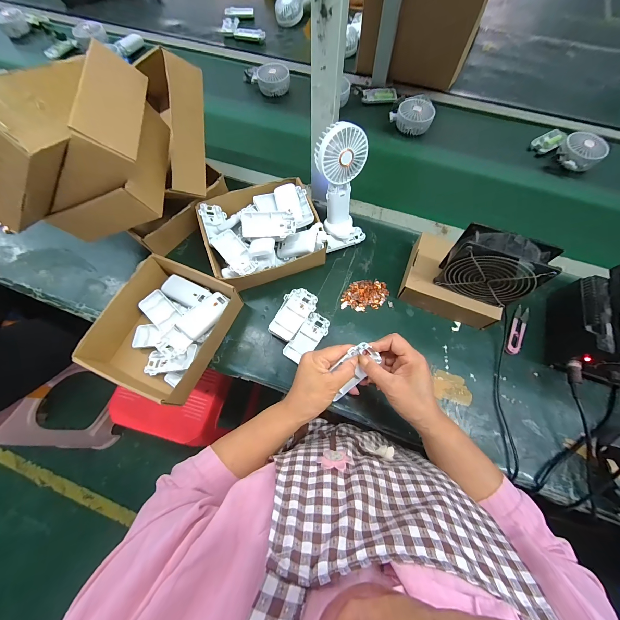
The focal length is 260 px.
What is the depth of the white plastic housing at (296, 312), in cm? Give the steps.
Opposite edges: (308, 291), (273, 335)
True size ≈ 10.0 cm
Size in the image = √((308 - 273)² + (335 - 291)²) = 56 px
Distance from the camera = focal length · true size / size in the image = 260 · 10.0 / 56 = 46.4 cm
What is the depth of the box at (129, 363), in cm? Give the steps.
Opposite edges: (193, 268), (123, 387)
True size ≈ 24.0 cm
Size in the image = √((193 - 123)² + (387 - 268)²) = 138 px
Distance from the camera = focal length · true size / size in the image = 260 · 24.0 / 138 = 45.2 cm
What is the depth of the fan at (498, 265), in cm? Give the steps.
Opposite edges: (454, 244), (556, 276)
True size ≈ 16.4 cm
Size in the image = √((556 - 454)² + (276 - 244)²) = 107 px
Distance from the camera = focal length · true size / size in the image = 260 · 16.4 / 107 = 39.9 cm
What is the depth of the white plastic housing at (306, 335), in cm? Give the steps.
Opposite edges: (323, 317), (290, 360)
True size ≈ 9.9 cm
Size in the image = √((323 - 290)² + (360 - 317)²) = 54 px
Distance from the camera = focal length · true size / size in the image = 260 · 9.9 / 54 = 47.7 cm
